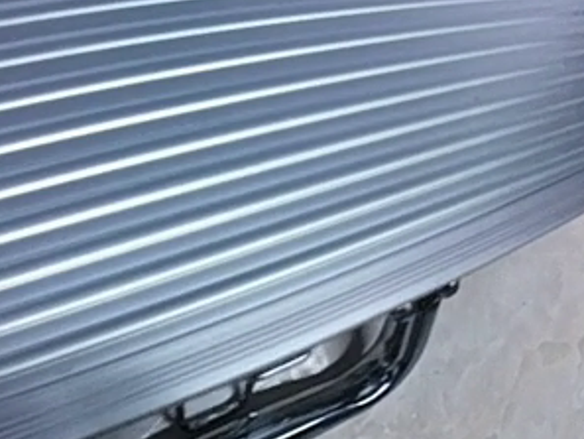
depth from camera for point (429,434)
189 millimetres
Can you tell if point (211,262) is more than 200 millimetres away from the camera? Reply YES or NO.
NO
From the camera, how far is point (154,223)?
88 millimetres
How much distance separates the camera from point (301,69)?
100 millimetres
Roughly how far is point (154,223) from point (301,69) in the actual scene?
32 millimetres
What's the camera depth reading for point (48,247)?
81 millimetres
Let me know the depth of point (48,166).
81 millimetres
How far away does point (170,20) sit from the point where this was shot?
90 millimetres
